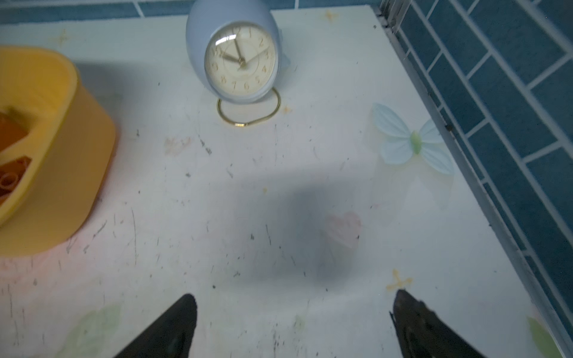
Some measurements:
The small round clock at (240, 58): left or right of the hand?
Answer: left
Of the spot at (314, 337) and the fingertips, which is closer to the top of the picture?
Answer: the fingertips
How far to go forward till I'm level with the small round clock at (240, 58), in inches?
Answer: 6.0 inches
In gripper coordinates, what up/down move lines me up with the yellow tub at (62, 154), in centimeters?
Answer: 3.9 centimeters up
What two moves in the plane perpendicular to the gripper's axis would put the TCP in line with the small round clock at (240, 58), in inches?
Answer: 1.8 inches left, then 4.0 inches up
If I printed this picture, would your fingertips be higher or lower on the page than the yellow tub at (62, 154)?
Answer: lower
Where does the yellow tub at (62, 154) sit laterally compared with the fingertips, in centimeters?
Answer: 17.0 centimeters left
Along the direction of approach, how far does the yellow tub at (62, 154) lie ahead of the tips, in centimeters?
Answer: 8.0 centimeters
